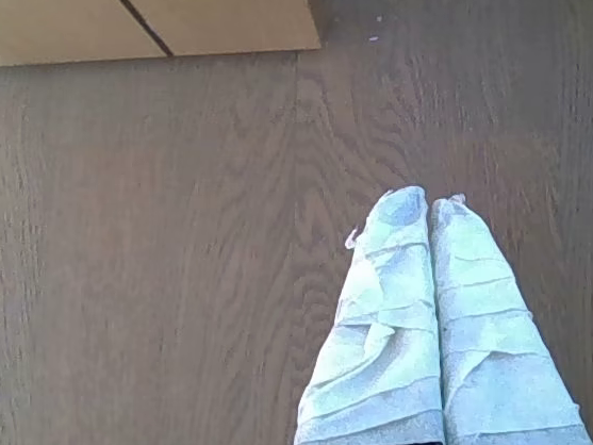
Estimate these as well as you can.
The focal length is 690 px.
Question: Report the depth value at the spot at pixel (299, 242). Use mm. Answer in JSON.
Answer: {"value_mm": 711}

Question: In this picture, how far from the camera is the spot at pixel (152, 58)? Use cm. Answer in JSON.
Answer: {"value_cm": 74.8}

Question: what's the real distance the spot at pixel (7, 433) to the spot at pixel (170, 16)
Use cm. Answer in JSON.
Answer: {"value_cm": 44.6}

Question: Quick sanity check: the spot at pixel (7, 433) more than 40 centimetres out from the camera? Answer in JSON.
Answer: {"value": true}

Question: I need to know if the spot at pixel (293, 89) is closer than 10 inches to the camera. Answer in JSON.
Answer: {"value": false}

